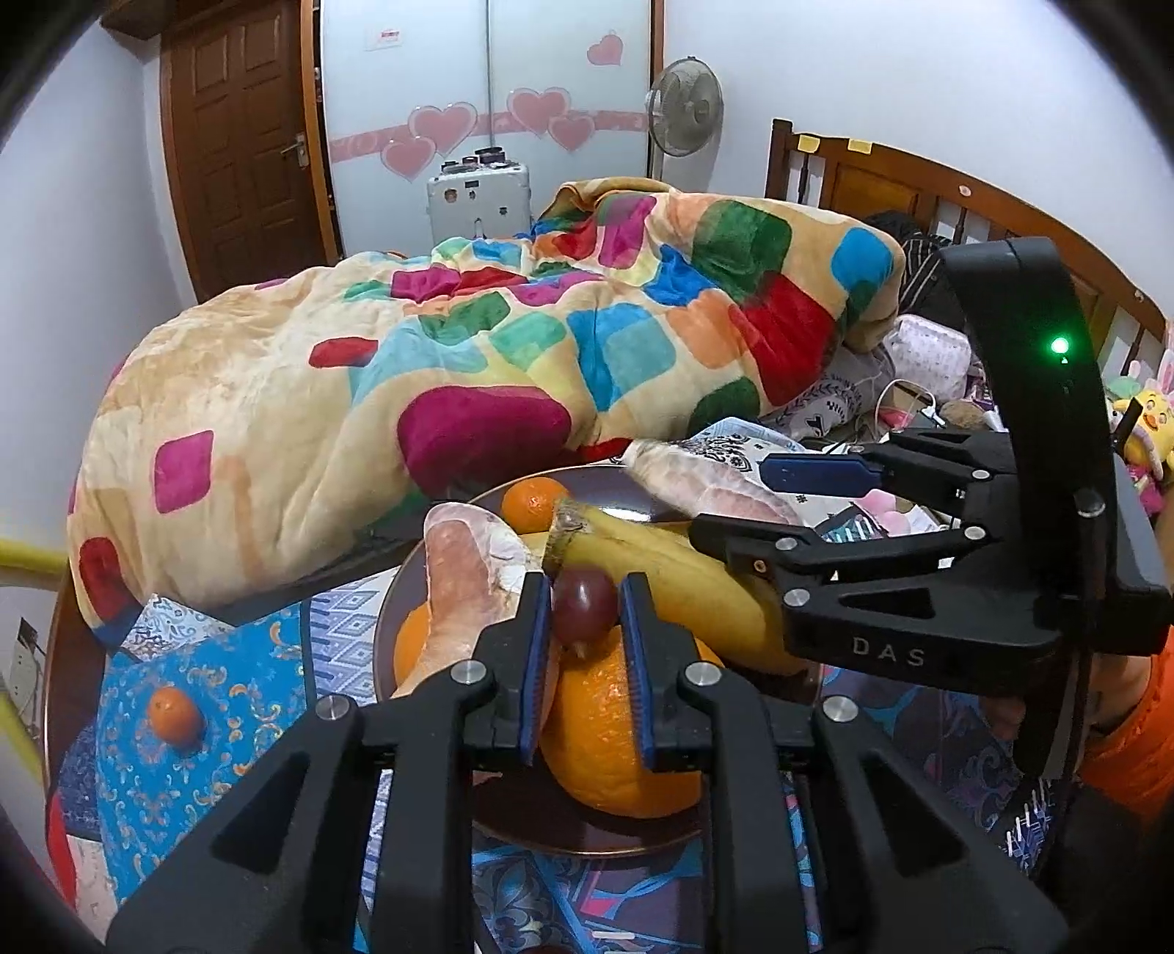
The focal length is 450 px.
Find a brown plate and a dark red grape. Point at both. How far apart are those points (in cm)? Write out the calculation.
Brown plate: at (588, 834), depth: about 11.8 cm
Dark red grape: at (582, 604), depth: about 12.0 cm
Difference across the image: about 8.7 cm
Depth difference = 12.0 - 11.8 = 0.2 cm
Total distance = sqrt(difference across the image^2 + depth difference^2) = sqrt(8.7^2 + 0.2^2) = 8.7 cm
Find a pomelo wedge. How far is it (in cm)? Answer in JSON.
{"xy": [469, 580], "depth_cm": 13.3}
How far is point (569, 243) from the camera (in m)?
0.89
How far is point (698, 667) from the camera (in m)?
0.08
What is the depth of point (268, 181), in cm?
148.5
